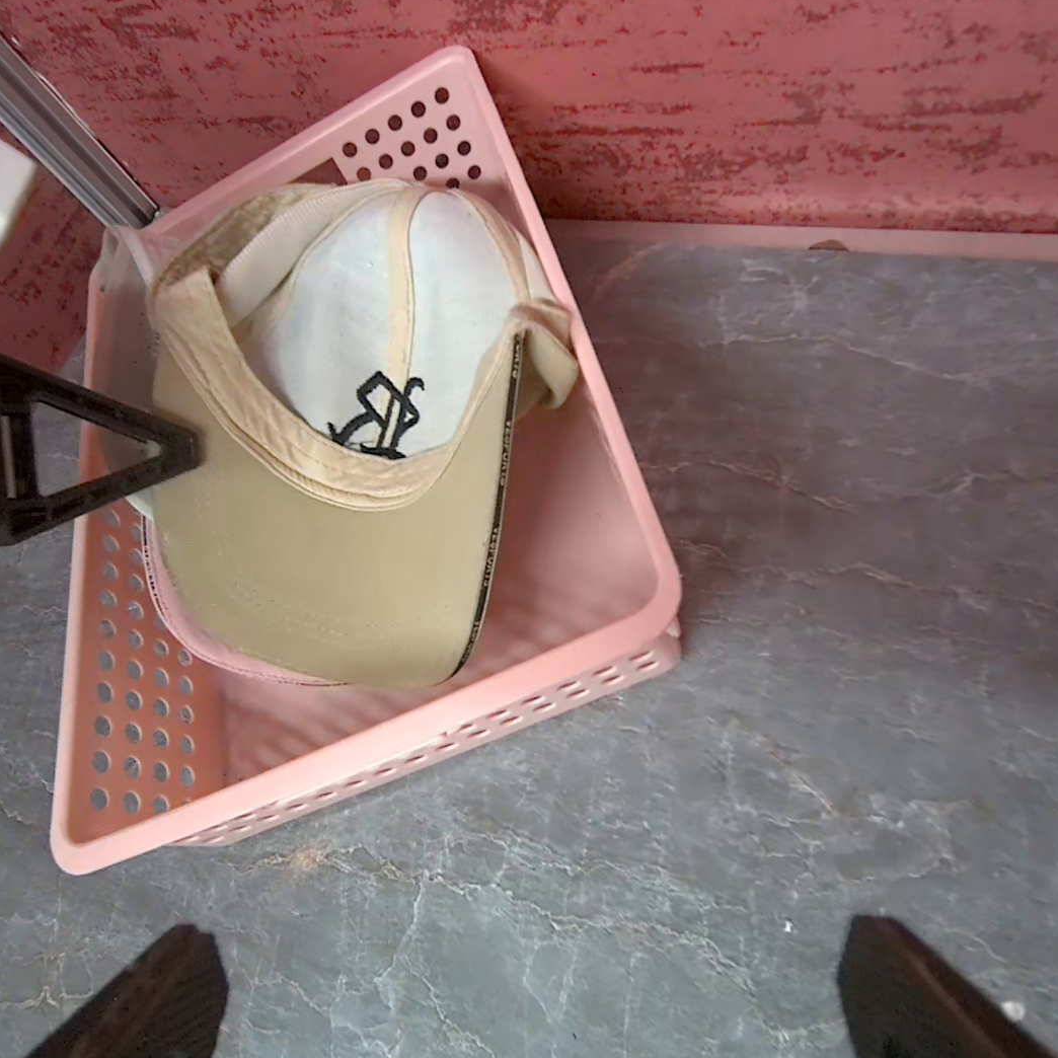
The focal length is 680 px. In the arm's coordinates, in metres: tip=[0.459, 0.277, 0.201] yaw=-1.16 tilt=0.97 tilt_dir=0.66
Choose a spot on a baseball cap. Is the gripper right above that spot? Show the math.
Baseball cap: at (355, 315)
Spot straight below the gripper: (701, 952)
Error right in the image: about -0.125 m
Error up in the image: about 0.255 m
Image right, in the arm's axes = (cos(yaw), sin(yaw)) = (cos(-1.16), sin(-1.16)) = (0.399, -0.917)
Image up, in the arm's axes = (-sin(yaw), cos(yaw)) = (0.917, 0.399)
Move = error right * image right + error up * image up = -0.125 * (0.399, -0.917) + 0.255 * (0.917, 0.399) = (0.184, 0.216) m
Target = tip + move = (0.459, 0.277) + (0.184, 0.216) = (0.643, 0.493) m
Distance to move = sqrt(0.184^2 + 0.216^2) = 0.284 m
Lined up (within 0.02 m)? 0.284 >= 0.02, so no
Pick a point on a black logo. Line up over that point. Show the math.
Black logo: at (388, 412)
Spot straight below the gripper: (701, 952)
Error right in the image: about -0.112 m
Error up in the image: about 0.210 m
Image right, in the arm's axes = (cos(yaw), sin(yaw)) = (cos(-1.16), sin(-1.16)) = (0.399, -0.917)
Image up, in the arm's axes = (-sin(yaw), cos(yaw)) = (0.917, 0.399)
Move = error right * image right + error up * image up = -0.112 * (0.399, -0.917) + 0.210 * (0.917, 0.399) = (0.148, 0.186) m
Target = tip + move = (0.459, 0.277) + (0.148, 0.186) = (0.607, 0.463) m
Distance to move = sqrt(0.148^2 + 0.186^2) = 0.238 m
Lined up before the move (within 0.02 m)? 0.238 >= 0.02, so no
